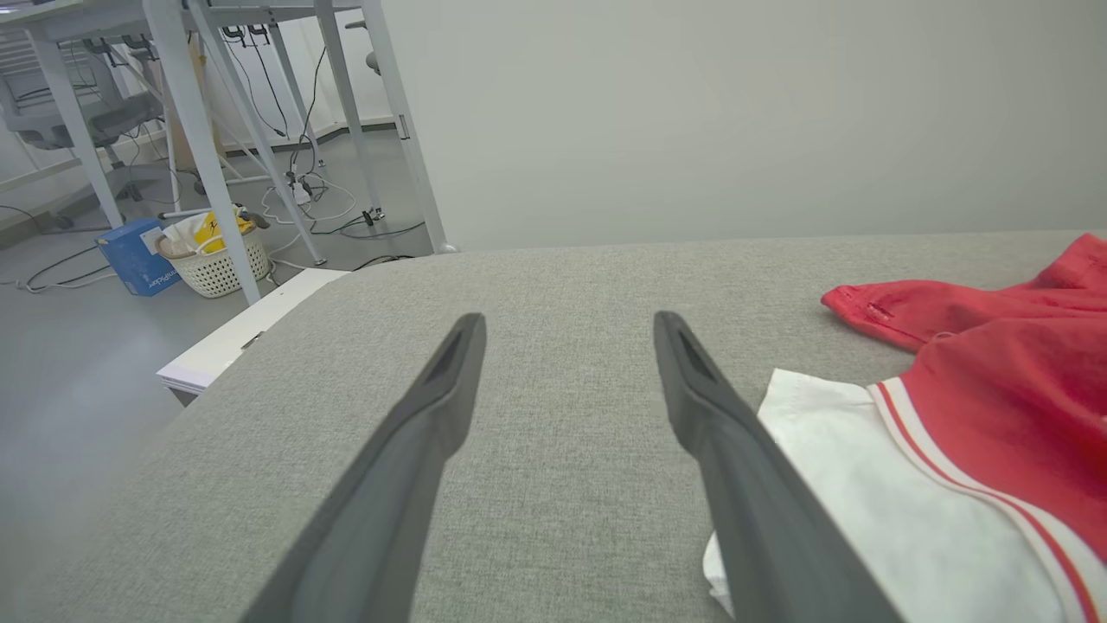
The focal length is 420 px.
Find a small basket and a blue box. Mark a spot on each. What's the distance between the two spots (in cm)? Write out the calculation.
Small basket: at (205, 271), depth ≈ 115.9 cm
Blue box: at (143, 269), depth ≈ 122.7 cm
Gap across the image ≈ 25.7 cm
Depth gap = 122.7 - 115.9 = 6.8 cm
Straight-line distance = √(gap across the image² + depth gap²) = √(25.7² + 6.8²) = 26.6 cm
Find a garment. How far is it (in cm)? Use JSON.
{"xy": [993, 409], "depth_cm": 18.5}
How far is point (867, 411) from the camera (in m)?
0.203
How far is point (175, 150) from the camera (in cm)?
199.5
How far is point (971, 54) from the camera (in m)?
0.449
